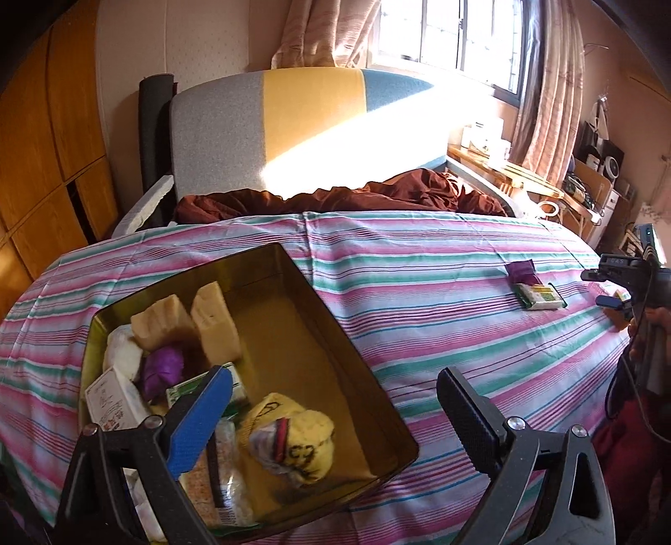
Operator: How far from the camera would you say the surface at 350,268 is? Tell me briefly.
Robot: 35.9 cm from the camera.
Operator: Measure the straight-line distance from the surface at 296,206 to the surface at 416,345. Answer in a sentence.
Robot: I get 36.4 cm.
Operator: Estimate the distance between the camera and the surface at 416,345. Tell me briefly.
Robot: Depth: 26.7 cm.
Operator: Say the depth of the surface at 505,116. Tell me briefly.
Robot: 105.8 cm, roughly.
